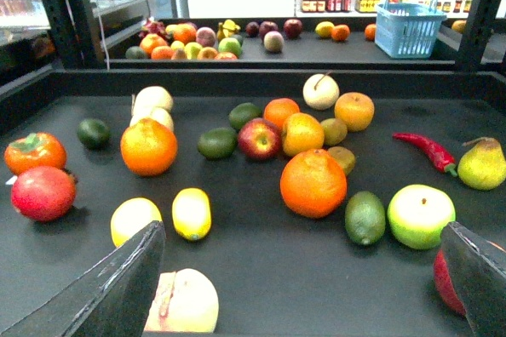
<question>Lateral offset direction of the lemon at (x=192, y=212) relative to the TCP: left or right?</question>
<answer>Left</answer>
<question>What forward advance puts the fingertips level with the lemon at (x=192, y=212)?</question>
<answer>30.4 cm</answer>
<question>From the tips of the fingers, how far is it to the paler round yellow fruit at (x=133, y=220)?</question>
<answer>40.6 cm</answer>
